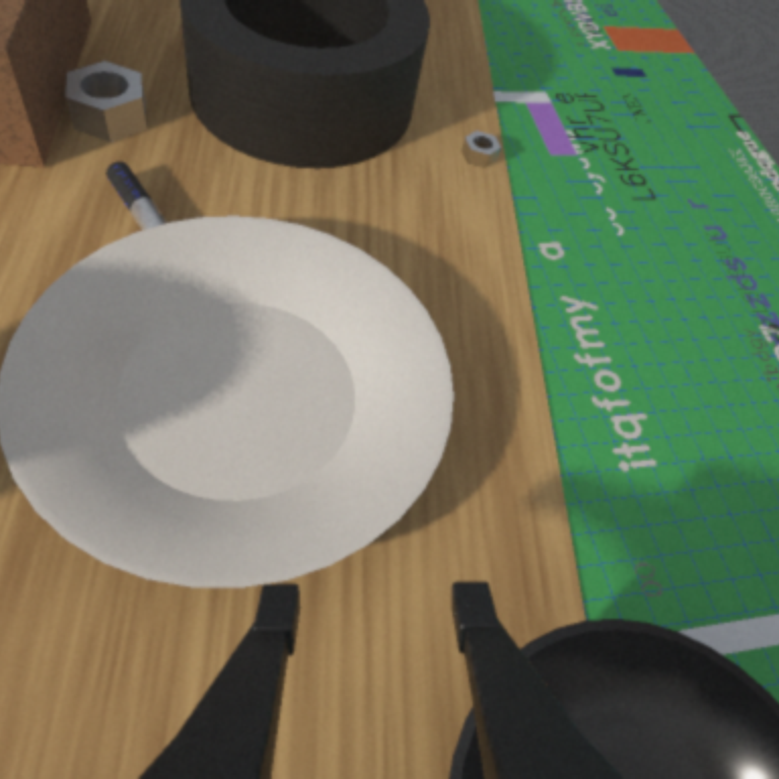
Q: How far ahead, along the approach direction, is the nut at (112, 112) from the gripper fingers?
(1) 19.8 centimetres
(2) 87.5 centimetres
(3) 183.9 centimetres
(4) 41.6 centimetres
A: 1
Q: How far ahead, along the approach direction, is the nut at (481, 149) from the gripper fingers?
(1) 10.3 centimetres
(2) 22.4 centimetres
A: 2
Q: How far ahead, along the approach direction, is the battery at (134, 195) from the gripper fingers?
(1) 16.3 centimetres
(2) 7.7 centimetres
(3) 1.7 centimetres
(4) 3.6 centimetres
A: 1
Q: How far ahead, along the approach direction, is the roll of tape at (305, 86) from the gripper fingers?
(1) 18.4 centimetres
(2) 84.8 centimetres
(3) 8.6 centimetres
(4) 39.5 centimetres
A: 1
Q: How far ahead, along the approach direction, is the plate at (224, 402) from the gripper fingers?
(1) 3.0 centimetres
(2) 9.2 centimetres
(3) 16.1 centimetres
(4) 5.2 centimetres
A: 2
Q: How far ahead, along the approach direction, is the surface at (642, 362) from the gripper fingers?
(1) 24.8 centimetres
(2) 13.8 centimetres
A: 2
